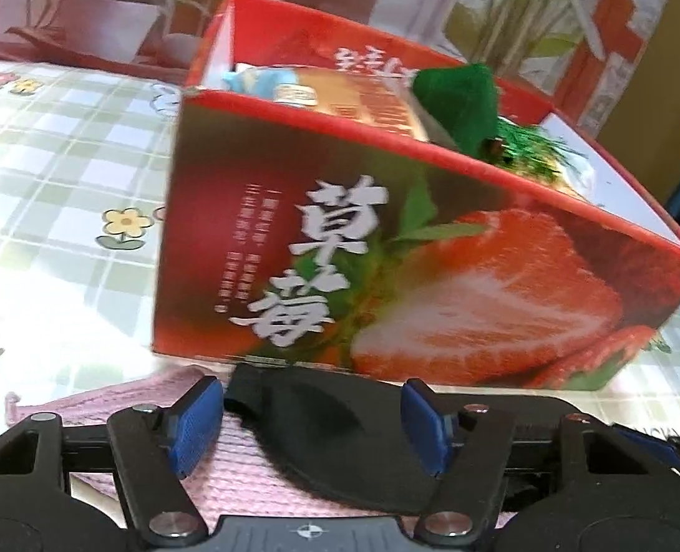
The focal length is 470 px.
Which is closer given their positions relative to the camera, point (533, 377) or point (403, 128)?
point (403, 128)

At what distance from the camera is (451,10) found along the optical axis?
0.502 metres

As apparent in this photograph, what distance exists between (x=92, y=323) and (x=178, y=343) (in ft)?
0.153

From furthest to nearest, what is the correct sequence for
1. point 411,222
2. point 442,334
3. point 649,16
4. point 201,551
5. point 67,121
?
point 649,16 > point 67,121 > point 442,334 > point 411,222 > point 201,551

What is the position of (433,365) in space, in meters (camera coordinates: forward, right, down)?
(0.234, 0.048, 0.045)

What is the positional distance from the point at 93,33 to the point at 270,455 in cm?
56.3

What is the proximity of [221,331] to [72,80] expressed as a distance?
0.349 m

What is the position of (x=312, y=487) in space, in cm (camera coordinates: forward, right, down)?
(17.0, -1.0, 8.2)

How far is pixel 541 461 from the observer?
0.091 meters

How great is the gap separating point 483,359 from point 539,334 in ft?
0.108

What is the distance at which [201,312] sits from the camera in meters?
0.187

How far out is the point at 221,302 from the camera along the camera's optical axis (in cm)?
18.4

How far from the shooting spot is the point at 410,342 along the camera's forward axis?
0.715 ft

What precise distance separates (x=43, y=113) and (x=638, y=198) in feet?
1.526

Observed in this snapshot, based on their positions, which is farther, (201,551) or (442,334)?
(442,334)

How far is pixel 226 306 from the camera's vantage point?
0.186 meters

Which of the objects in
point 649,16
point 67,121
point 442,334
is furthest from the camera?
point 649,16

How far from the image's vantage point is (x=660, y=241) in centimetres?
19.8

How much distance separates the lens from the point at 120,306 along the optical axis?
214mm

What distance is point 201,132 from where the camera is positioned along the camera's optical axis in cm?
13.5

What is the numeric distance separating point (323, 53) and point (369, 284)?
0.214 meters

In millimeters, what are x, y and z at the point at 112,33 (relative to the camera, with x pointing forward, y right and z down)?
(485, -282, -306)
